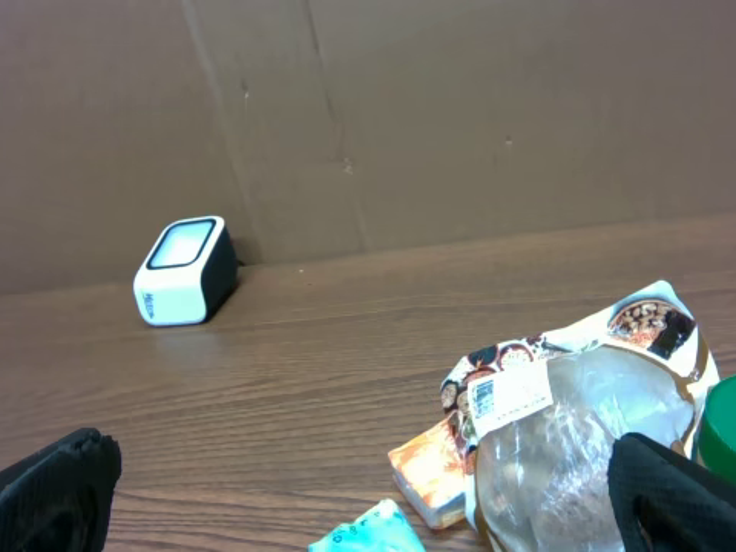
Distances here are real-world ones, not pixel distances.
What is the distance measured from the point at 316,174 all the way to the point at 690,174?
0.425 metres

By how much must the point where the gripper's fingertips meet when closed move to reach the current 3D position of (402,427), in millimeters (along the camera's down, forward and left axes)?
(74, 261, -24)

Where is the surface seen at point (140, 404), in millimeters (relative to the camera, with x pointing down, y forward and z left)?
(116, 452, 207)

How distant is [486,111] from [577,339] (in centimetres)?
35.0

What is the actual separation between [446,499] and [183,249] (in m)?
0.437

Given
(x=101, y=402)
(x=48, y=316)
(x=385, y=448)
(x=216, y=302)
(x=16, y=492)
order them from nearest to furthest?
1. (x=16, y=492)
2. (x=385, y=448)
3. (x=101, y=402)
4. (x=216, y=302)
5. (x=48, y=316)

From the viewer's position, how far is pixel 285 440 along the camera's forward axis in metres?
0.368

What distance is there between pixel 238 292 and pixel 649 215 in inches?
19.55

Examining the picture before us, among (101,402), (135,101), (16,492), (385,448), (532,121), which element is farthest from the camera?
(135,101)

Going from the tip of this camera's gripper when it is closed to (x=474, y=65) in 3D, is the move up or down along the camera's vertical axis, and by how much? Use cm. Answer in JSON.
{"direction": "up", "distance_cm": 26.0}

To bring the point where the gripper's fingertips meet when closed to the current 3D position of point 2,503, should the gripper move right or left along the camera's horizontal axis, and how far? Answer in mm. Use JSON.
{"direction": "left", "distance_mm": 51}

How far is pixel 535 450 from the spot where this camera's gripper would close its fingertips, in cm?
16.9

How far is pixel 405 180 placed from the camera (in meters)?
0.601

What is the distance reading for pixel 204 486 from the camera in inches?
13.59

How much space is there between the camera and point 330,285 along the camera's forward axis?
58.7cm

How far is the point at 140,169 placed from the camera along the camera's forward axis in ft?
2.196

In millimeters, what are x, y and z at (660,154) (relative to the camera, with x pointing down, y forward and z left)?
(-132, 532, -317)

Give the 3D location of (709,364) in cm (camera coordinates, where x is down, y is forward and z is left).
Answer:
(4.2, 23.4, -16.3)

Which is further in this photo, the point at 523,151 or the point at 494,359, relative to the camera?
the point at 523,151

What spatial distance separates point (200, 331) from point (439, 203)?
1.038 ft

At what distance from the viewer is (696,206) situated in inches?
21.60

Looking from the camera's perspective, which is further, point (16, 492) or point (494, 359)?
point (494, 359)

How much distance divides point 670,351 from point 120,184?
68.2 centimetres

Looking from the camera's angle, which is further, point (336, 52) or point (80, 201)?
point (80, 201)

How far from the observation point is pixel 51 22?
1.968 ft

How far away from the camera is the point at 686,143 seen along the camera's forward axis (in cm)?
52.2

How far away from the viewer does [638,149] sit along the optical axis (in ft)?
1.751
